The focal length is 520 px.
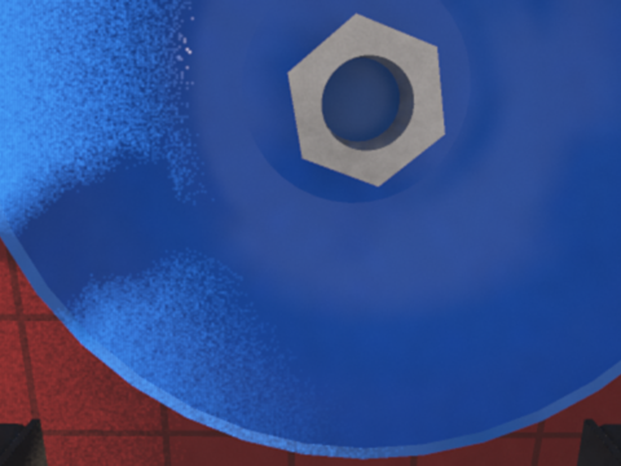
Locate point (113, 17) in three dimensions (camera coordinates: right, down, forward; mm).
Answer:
(-48, -53, 128)

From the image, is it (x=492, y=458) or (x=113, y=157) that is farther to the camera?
(x=492, y=458)

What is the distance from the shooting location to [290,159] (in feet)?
0.528

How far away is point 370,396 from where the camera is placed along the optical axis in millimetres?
137

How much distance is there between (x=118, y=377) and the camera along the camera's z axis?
186 millimetres

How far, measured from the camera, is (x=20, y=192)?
0.111 metres

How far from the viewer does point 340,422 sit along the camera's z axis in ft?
0.428

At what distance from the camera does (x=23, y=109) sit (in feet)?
0.371

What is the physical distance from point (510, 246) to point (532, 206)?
1.3 cm

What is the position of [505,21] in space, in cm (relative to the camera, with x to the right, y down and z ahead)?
(5.5, -6.0, 14.8)

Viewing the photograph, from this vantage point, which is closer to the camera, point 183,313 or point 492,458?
point 183,313

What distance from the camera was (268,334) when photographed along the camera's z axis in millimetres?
146

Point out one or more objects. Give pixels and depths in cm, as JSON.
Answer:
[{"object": "bowl", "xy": [331, 268], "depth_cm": 16.2}, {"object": "nut", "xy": [410, 115], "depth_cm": 13.9}]

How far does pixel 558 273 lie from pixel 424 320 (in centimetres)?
3.8

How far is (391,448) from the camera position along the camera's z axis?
0.125 m

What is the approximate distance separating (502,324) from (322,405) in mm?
54

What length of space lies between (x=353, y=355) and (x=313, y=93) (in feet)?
0.237
